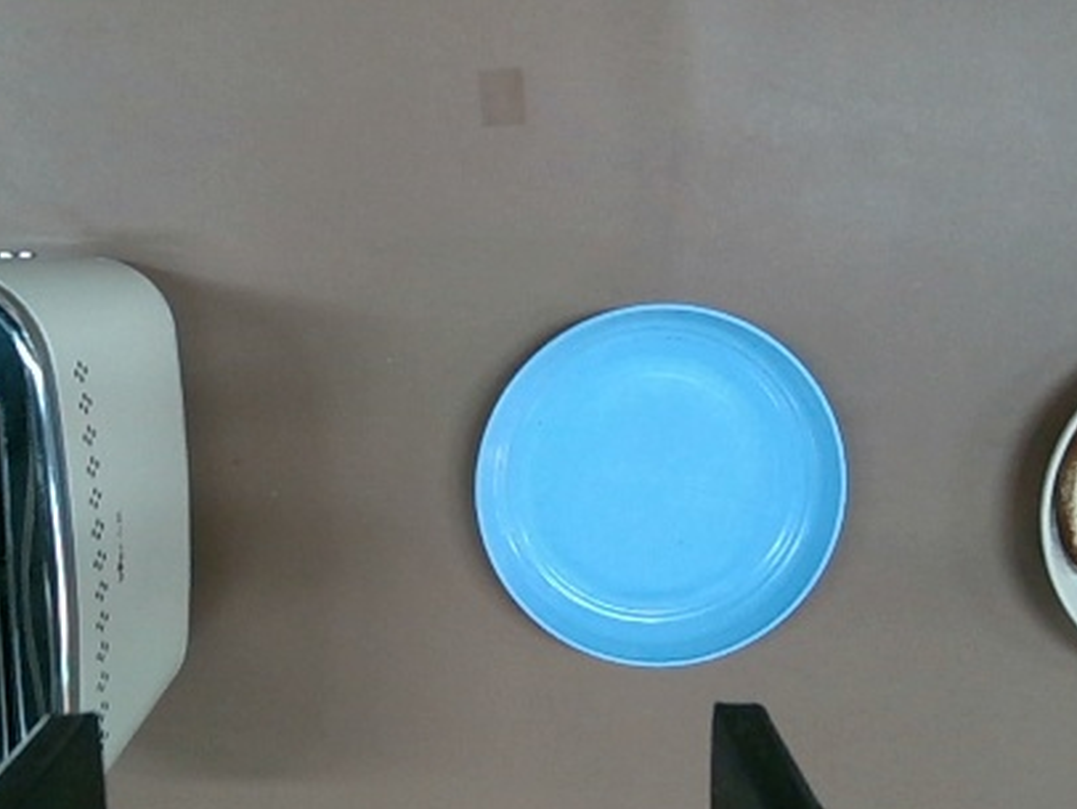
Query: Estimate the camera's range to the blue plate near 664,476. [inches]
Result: roughly 22 in
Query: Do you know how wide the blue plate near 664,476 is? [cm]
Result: roughly 20 cm
